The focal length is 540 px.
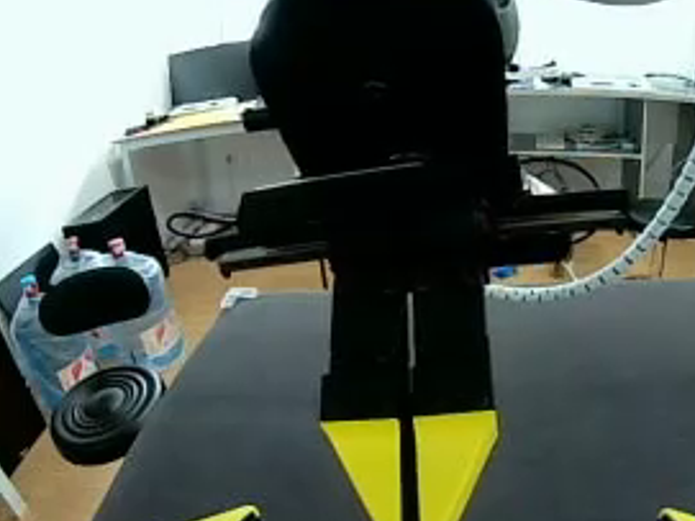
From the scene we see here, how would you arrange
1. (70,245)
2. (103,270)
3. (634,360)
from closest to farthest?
(634,360) < (103,270) < (70,245)

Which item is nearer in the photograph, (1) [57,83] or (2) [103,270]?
(2) [103,270]

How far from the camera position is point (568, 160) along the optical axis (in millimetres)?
2417

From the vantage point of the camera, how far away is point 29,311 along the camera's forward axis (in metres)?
1.68

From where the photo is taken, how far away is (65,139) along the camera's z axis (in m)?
2.33

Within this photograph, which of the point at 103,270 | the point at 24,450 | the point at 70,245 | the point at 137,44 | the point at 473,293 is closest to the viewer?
the point at 473,293

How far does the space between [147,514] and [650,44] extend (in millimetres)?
2899

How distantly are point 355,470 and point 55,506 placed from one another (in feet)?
5.54

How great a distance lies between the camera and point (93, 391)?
1.21 m

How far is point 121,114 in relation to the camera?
8.915ft

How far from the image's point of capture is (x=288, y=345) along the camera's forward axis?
21.24 inches

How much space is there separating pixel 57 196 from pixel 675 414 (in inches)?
101.80

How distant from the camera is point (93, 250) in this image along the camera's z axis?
85.47 inches

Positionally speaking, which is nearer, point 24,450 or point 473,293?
point 473,293

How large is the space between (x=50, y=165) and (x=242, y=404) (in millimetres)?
2293

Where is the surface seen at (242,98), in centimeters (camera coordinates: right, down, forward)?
(-63.2, -93.5, 301.0)

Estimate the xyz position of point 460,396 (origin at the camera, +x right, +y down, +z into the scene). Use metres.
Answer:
(0.028, 0.034, 0.129)

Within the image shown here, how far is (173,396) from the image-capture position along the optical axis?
0.49m

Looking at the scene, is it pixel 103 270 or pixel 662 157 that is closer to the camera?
pixel 103 270

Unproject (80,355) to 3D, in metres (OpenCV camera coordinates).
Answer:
(-0.994, 0.313, 1.793)

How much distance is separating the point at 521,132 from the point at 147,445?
8.256ft

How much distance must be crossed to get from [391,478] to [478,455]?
2.2 centimetres

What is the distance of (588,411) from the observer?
38.0 centimetres
